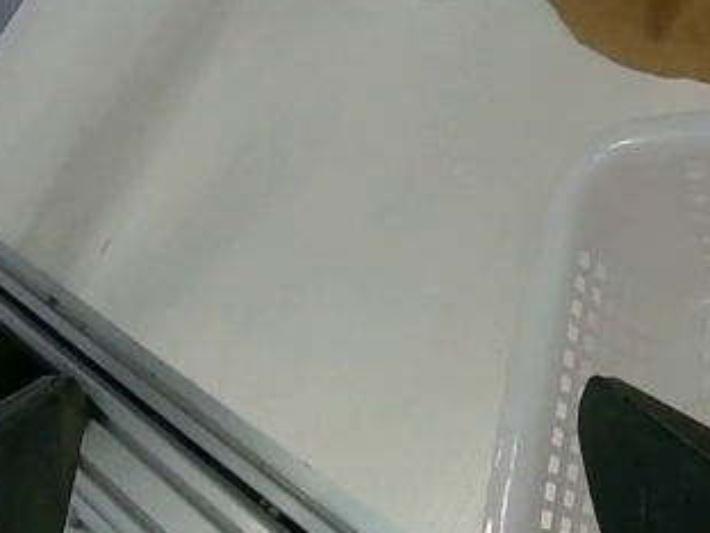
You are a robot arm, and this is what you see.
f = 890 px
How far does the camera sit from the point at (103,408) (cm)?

~57.6 cm

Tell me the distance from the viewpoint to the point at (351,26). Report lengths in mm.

~596 mm

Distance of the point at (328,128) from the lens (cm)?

~57.2 cm

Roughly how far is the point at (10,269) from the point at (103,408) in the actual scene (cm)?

~17.5 cm

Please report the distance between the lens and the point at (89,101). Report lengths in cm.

~70.5 cm

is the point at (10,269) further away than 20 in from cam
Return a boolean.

true

